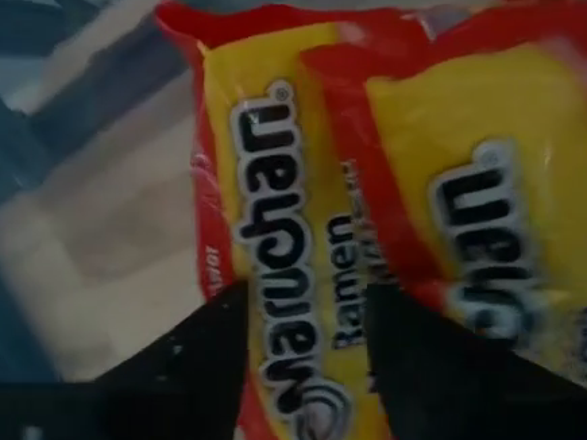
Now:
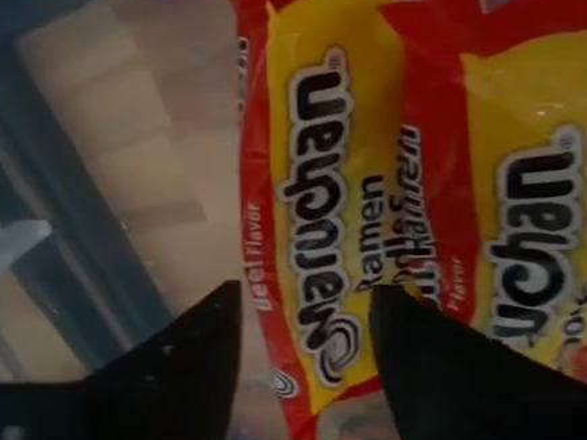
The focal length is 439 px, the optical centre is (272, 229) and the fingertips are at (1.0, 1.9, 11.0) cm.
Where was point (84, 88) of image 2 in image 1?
[23, 253]
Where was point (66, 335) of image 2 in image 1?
out of view
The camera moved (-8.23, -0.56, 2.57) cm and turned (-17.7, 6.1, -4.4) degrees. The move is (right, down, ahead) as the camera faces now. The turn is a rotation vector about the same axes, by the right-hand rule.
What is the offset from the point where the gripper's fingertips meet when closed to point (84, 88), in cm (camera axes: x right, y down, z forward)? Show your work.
Match in image 1: (23, 253)
Lens distortion: small
Corrected for the turn = (23, 253) rotated by (17.7, -6.1, 4.4) degrees = (-51, 88)
Shift in x = -51 - 84 = -135 px
Pixels from centre = -51 - 272 = -323 px
Depth = (focal length × move right - pixels from centre × move ahead) / shift = (439 × (-8.23) - (-323) × 2.57) / (-135) = (-3612.97 - (-830.11)) / (-135) = -2782.86 / (-135) = 20.6 cm
Right of the camera = (x - centre x) × depth / focal length = (84 - 272) × 20.6 / 439 = -8.8 cm
Down from the camera = (y - centre y) × depth / focal length = (88 - 229) × 20.6 / 439 = -6.6 cm
Offset = (right, down, depth) - fingertips = (-8.8, -6.6, 20.6) - (1.0, 1.9, 11.0) = (-9.8, -8.5, 9.6) cm
If I closed now, would that point be between the fingertips? no
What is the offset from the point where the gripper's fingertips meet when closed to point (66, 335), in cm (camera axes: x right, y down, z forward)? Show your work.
Match in image 1: out of view, so can't triangulate
Depth ≈ 30.1 cm
Right of the camera ≈ -14.3 cm
Down from the camera ≈ 7.3 cm
Offset = (right, down, depth) - fingertips = (-14.3, 7.3, 30.1) - (1.0, 1.9, 11.0) = (-15.3, 5.4, 19.1) cm
If I closed now, would that point be between the fingertips? no
